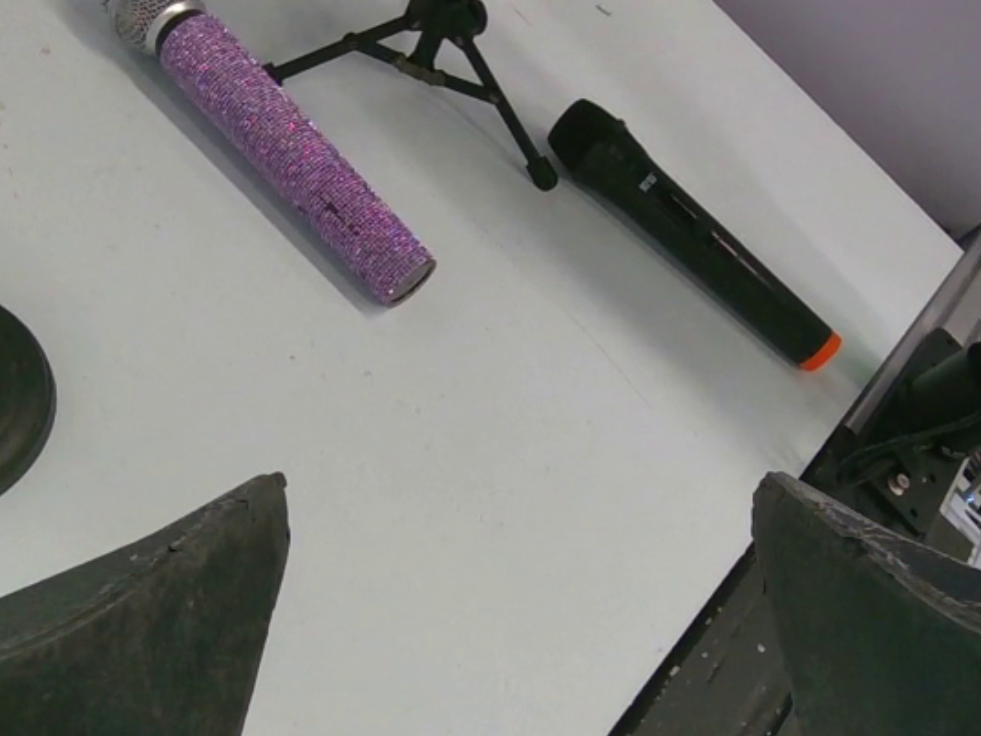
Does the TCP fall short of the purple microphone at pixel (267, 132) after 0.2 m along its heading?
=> Yes.
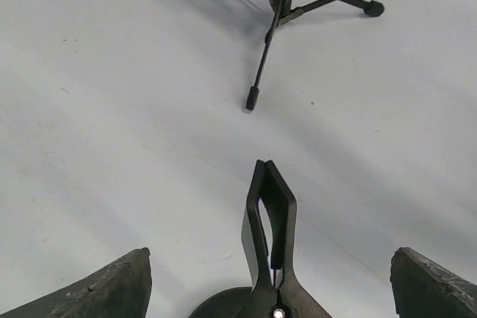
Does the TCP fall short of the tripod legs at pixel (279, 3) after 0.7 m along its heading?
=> No.
